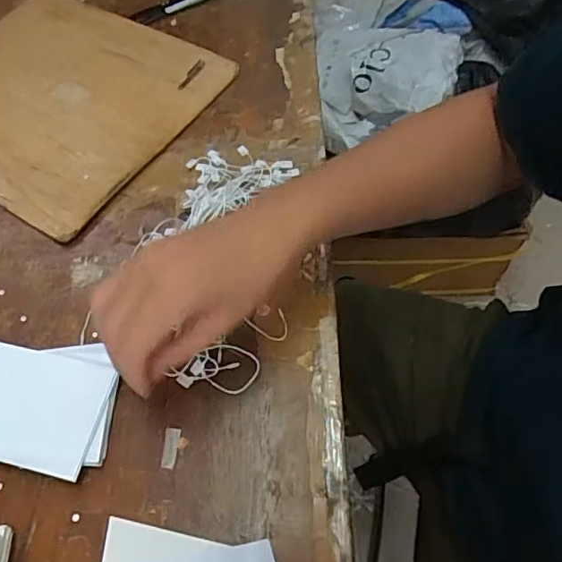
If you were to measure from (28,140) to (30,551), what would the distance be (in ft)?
1.10

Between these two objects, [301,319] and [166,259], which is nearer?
[166,259]

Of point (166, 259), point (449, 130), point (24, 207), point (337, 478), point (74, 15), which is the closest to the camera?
point (166, 259)

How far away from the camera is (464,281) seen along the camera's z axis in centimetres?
115.1

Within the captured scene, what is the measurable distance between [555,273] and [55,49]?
1.05 m

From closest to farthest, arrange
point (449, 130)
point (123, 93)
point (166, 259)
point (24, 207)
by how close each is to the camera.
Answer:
point (166, 259), point (449, 130), point (24, 207), point (123, 93)

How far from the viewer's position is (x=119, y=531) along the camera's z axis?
0.805 ft

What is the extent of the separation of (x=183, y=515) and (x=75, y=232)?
0.23 metres

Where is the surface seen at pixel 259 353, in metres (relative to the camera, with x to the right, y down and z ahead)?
(-0.015, 0.049, 0.381)

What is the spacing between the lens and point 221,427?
0.36 meters

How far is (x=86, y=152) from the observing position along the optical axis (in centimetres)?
47.0

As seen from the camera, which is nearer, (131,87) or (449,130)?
(449,130)

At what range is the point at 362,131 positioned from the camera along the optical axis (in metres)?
0.92

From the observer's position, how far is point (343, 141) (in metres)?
0.91

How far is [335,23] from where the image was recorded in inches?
45.68

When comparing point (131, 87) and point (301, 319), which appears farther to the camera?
point (131, 87)

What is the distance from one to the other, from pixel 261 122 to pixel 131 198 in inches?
5.44

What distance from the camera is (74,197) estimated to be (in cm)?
44.8

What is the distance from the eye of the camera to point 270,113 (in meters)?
0.50

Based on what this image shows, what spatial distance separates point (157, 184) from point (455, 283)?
0.85 metres

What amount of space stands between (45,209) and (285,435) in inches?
10.51

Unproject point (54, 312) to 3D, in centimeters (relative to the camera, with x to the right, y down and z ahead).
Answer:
(-16.8, 2.3, 40.4)

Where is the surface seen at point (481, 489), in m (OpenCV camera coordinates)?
(0.151, 0.157, 0.435)
